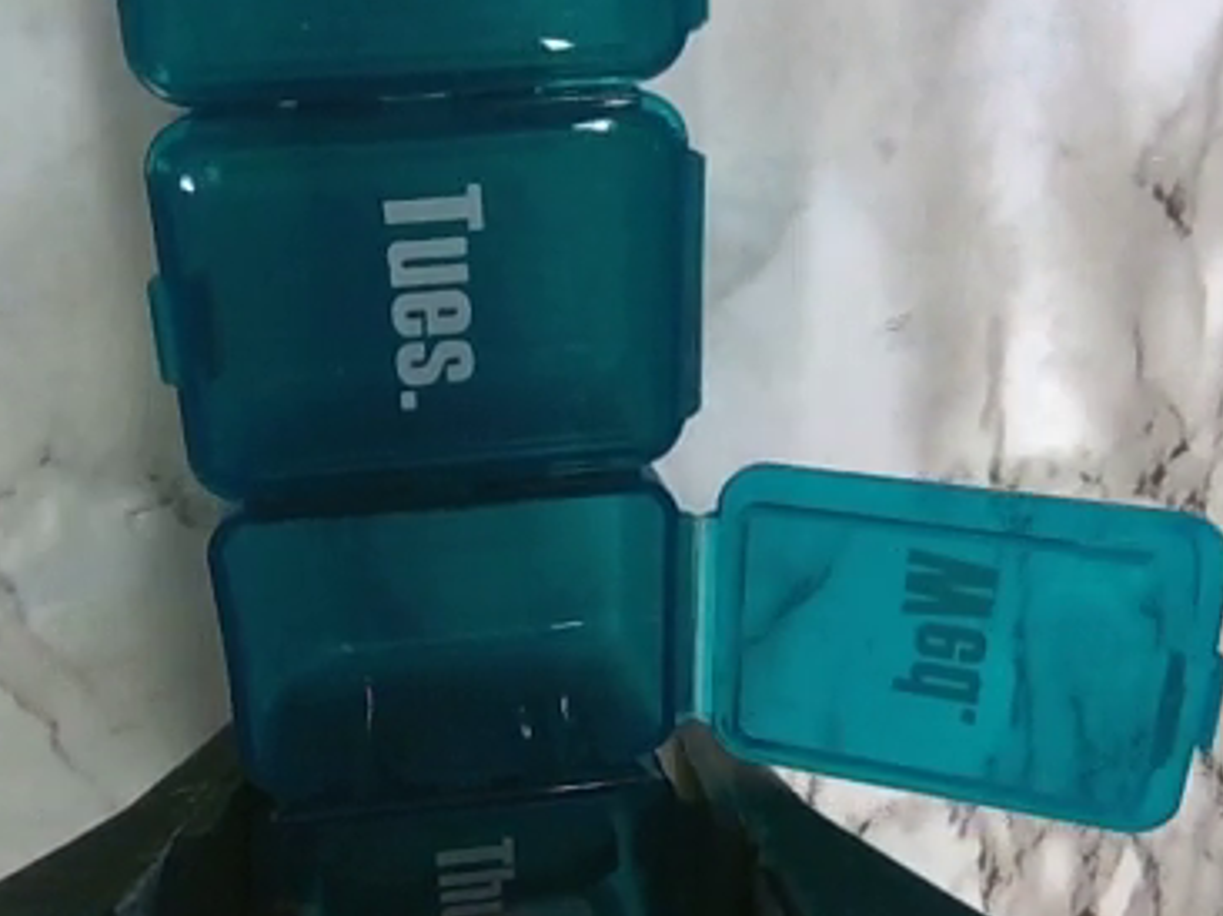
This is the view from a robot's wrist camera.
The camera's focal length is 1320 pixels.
**If a flashlight at the Wed lid were aimed straight at the strip, which way across the photo would its beam point, right or left?**
Left.

**Sweeping a vertical line from the image's left edge toward its right, would it reach the strip before the Wed lid?**
Yes.

